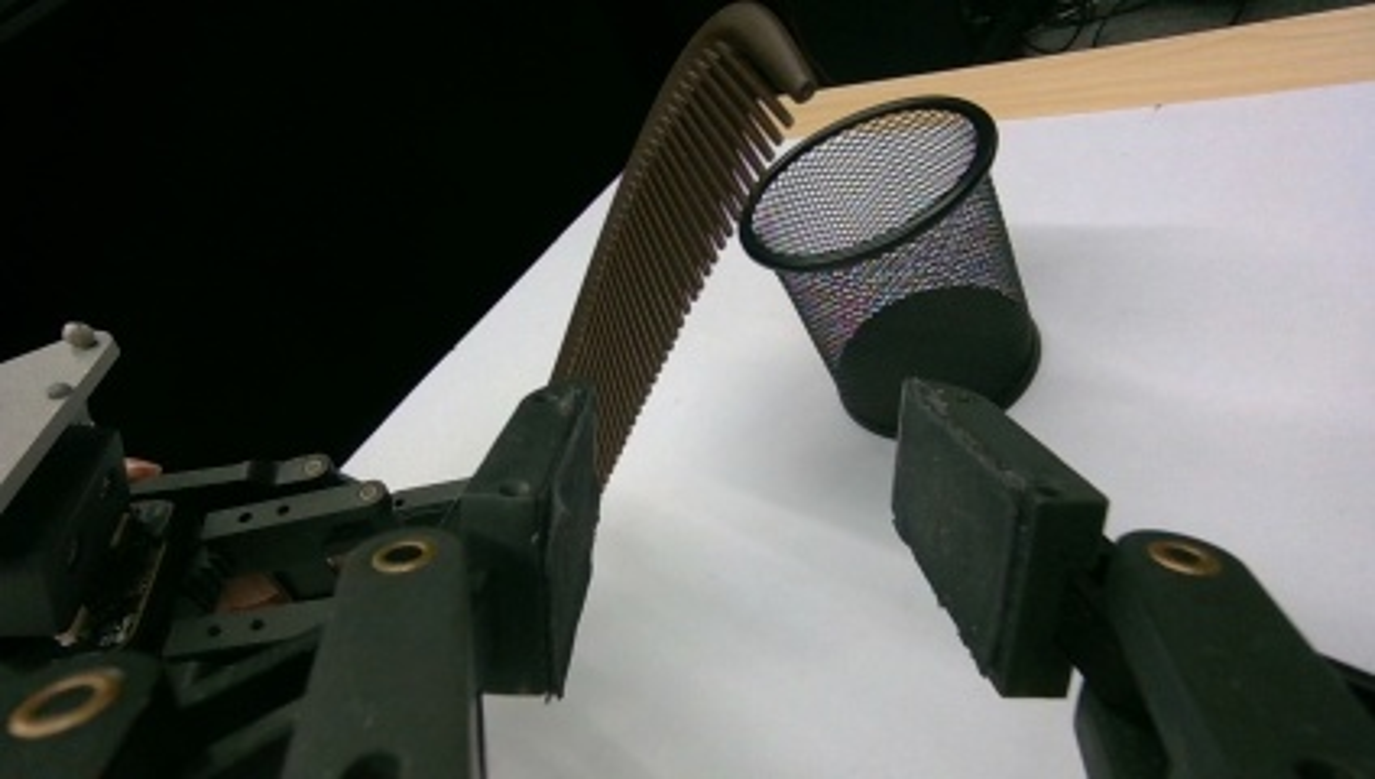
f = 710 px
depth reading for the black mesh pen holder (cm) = 25
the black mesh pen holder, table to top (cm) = 10
